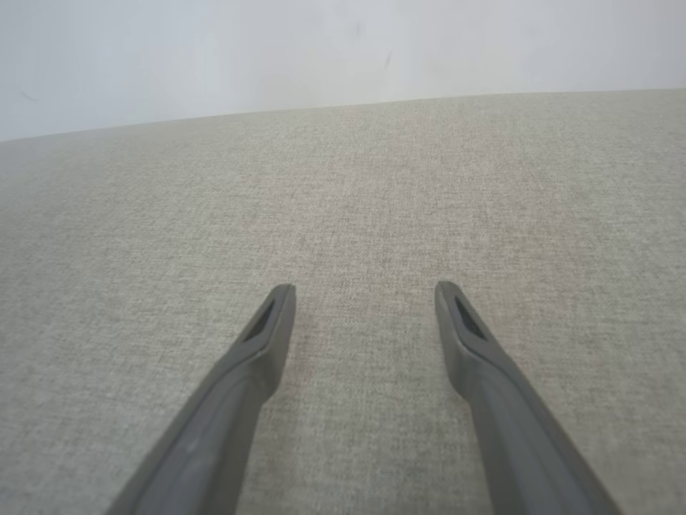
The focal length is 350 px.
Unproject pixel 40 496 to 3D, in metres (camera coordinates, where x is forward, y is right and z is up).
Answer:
(0.093, -0.079, -0.062)

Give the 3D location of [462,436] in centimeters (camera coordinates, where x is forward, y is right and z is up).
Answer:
(8.1, 2.9, -4.3)

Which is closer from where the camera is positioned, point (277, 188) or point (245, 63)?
point (277, 188)

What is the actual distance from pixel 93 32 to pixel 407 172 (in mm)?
527

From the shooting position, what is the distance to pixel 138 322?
0.421 ft

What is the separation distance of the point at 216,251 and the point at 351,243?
5.6 cm

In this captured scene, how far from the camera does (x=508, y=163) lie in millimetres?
162

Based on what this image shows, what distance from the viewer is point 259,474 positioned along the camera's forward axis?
0.280 ft

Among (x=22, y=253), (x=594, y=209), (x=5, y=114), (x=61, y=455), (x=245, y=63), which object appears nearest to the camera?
(x=61, y=455)

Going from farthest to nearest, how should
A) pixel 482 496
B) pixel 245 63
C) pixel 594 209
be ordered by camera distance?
pixel 245 63, pixel 594 209, pixel 482 496

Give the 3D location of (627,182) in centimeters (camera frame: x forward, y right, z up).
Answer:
(13.6, 12.1, 3.2)

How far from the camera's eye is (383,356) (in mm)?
100

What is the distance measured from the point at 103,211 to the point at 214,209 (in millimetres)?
66

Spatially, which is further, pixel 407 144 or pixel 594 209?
pixel 407 144

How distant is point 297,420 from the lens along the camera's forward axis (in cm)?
9.2

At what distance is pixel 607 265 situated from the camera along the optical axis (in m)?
0.107

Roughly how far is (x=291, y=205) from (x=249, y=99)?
1.250ft

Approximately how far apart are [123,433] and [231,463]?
54 mm

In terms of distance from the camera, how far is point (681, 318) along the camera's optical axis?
89 millimetres

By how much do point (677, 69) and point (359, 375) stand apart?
1.628 feet

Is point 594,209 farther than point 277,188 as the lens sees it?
No

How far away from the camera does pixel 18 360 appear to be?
0.127 m

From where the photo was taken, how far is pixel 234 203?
0.574 feet
